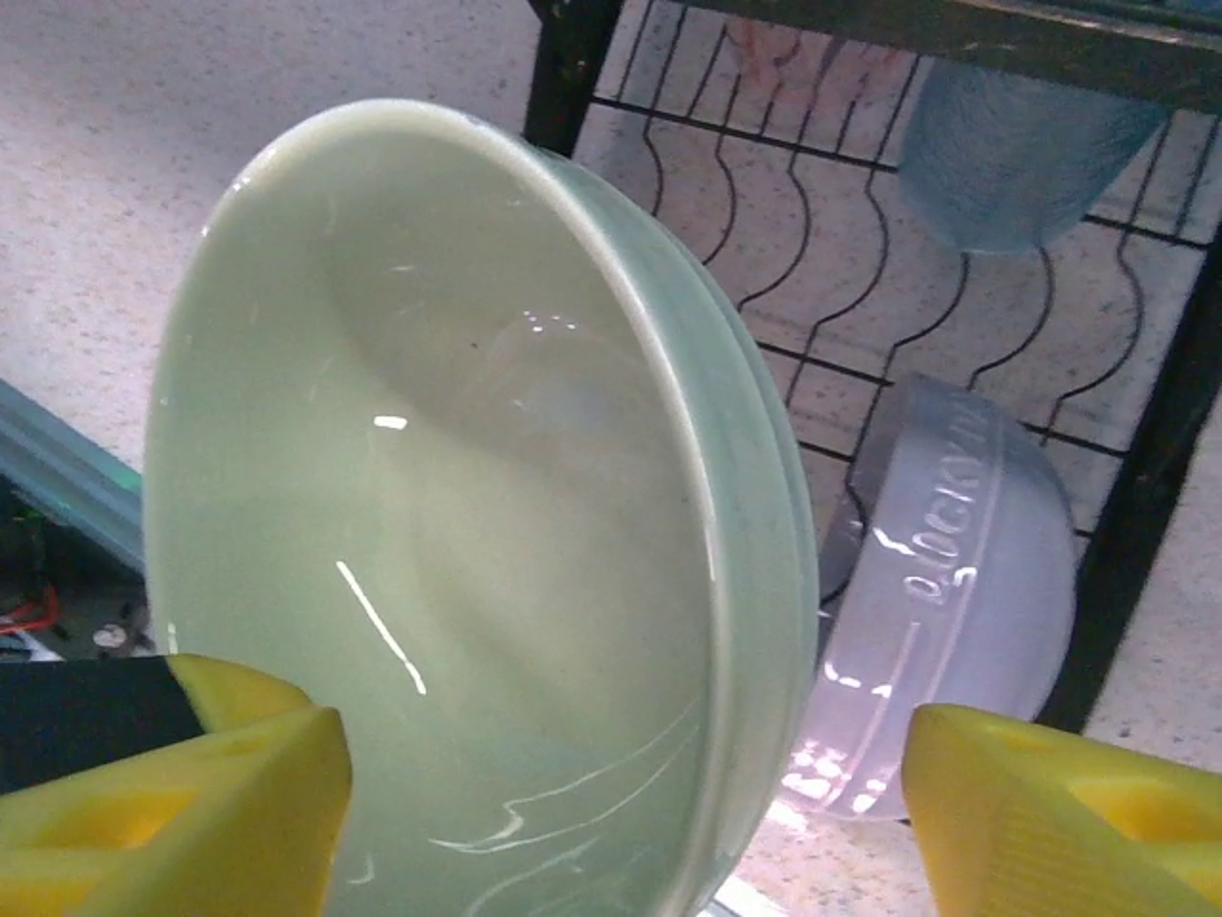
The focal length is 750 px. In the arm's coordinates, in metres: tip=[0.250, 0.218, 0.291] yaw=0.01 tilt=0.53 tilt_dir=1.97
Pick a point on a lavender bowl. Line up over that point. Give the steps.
Lavender bowl: at (955, 593)
Going straight down, the gripper lands at: (747, 553)
Offset right in the image: about 0.062 m
Offset up in the image: about 0.004 m
Image right, in the arm's axes = (cos(yaw), sin(yaw)) = (cos(0.01), sin(0.01)) = (1.000, 0.010)
Image up, in the arm's axes = (-sin(yaw), cos(yaw)) = (-0.010, 1.000)
Move = offset right * image right + offset up * image up = 0.062 * (1.000, 0.010) + 0.004 * (-0.010, 1.000) = (0.062, 0.005) m
Goal = tip + move = (0.250, 0.218) + (0.062, 0.005) = (0.312, 0.223) m
Distance to move = sqrt(0.062^2 + 0.005^2) = 0.062 m
Already lined up (within 0.02 m)? 0.062 >= 0.02, so no
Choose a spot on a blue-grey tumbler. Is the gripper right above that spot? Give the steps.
Blue-grey tumbler: at (1022, 163)
Going straight down, the gripper lands at: (747, 553)
Offset right in the image: about 0.098 m
Offset up in the image: about 0.138 m
Image right, in the arm's axes = (cos(yaw), sin(yaw)) = (cos(0.01), sin(0.01)) = (1.000, 0.010)
Image up, in the arm's axes = (-sin(yaw), cos(yaw)) = (-0.010, 1.000)
Move = offset right * image right + offset up * image up = 0.098 * (1.000, 0.010) + 0.138 * (-0.010, 1.000) = (0.097, 0.139) m
Goal = tip + move = (0.250, 0.218) + (0.097, 0.139) = (0.347, 0.357) m
Distance to move = sqrt(0.097^2 + 0.139^2) = 0.169 m
Lined up (within 0.02 m)? 0.169 >= 0.02, so no
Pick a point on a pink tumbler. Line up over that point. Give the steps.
Pink tumbler: at (800, 56)
Going straight down, the gripper lands at: (747, 553)
Offset right in the image: about 0.029 m
Offset up in the image: about 0.228 m
Image right, in the arm's axes = (cos(yaw), sin(yaw)) = (cos(0.01), sin(0.01)) = (1.000, 0.010)
Image up, in the arm's axes = (-sin(yaw), cos(yaw)) = (-0.010, 1.000)
Move = offset right * image right + offset up * image up = 0.029 * (1.000, 0.010) + 0.228 * (-0.010, 1.000) = (0.027, 0.228) m
Goal = tip + move = (0.250, 0.218) + (0.027, 0.228) = (0.277, 0.446) m
Distance to move = sqrt(0.027^2 + 0.228^2) = 0.230 m
Already lined up (within 0.02 m)? 0.230 >= 0.02, so no
